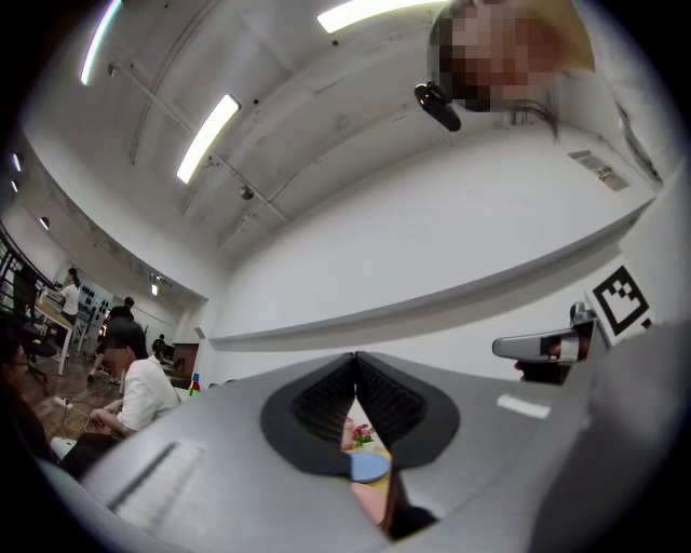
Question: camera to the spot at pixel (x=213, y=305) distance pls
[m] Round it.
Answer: The spot at pixel (x=213, y=305) sits about 2.33 m away.

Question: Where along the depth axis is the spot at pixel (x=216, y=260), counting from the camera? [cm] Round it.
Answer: 262 cm or so.

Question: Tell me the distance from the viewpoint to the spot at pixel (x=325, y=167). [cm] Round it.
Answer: Estimated at 168 cm.

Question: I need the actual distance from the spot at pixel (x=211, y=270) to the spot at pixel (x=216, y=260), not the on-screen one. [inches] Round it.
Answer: About 10 in, straight-line.

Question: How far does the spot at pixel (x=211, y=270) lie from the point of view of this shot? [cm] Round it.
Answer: That's 247 cm.

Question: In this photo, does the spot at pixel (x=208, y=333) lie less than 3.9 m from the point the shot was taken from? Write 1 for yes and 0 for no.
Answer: 1

